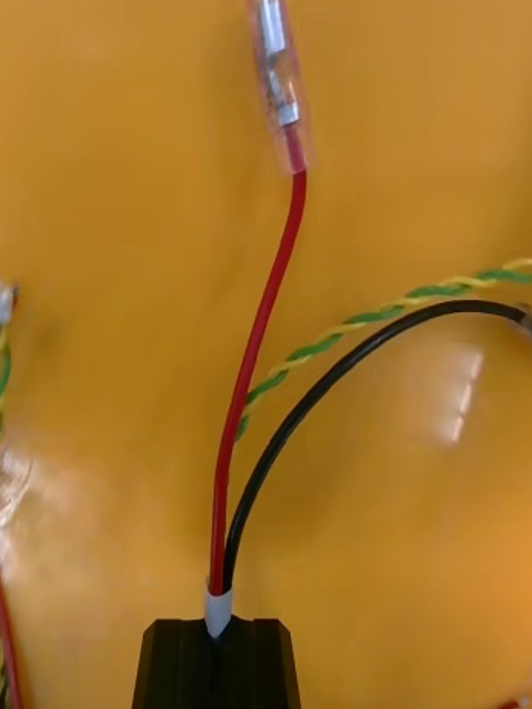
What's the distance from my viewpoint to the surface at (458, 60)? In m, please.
Close to 0.090 meters.

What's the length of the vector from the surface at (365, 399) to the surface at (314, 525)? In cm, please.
Best guess: 2.8 centimeters.

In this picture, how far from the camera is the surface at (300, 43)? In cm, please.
Roughly 8.5 centimeters.

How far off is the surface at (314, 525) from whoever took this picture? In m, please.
Its depth is about 0.120 meters.

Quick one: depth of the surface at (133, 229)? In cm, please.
9.1 centimeters from the camera.

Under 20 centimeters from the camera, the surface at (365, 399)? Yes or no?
Yes.

